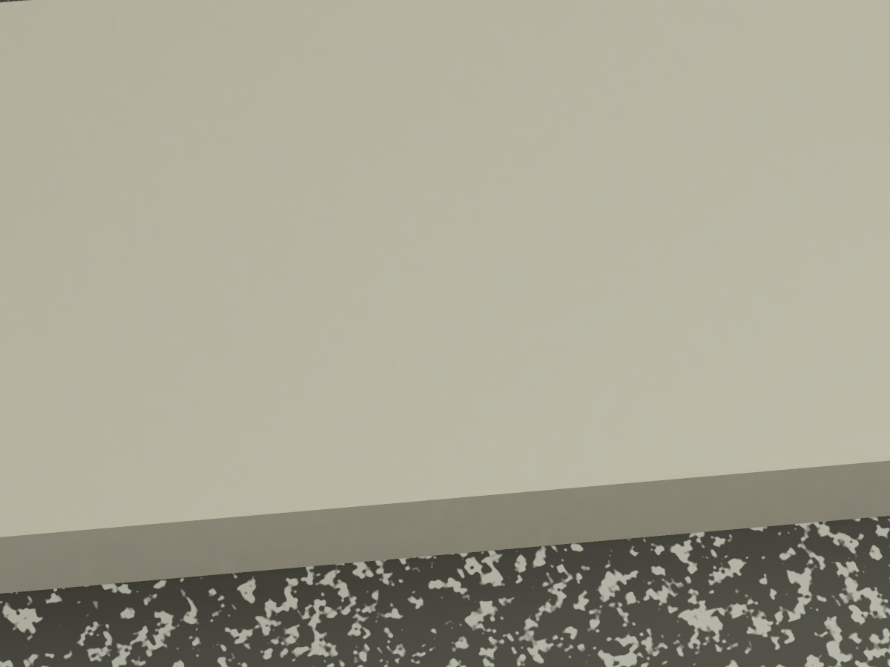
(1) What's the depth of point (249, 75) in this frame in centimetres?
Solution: 56.1
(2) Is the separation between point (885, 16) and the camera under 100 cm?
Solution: Yes
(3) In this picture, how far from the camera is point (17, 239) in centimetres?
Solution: 53.5
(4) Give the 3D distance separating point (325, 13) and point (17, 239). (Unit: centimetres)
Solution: 10.0
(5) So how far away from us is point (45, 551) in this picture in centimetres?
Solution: 50.4
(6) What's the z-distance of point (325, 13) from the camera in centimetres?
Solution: 57.1
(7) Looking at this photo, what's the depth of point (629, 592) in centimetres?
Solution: 52.3
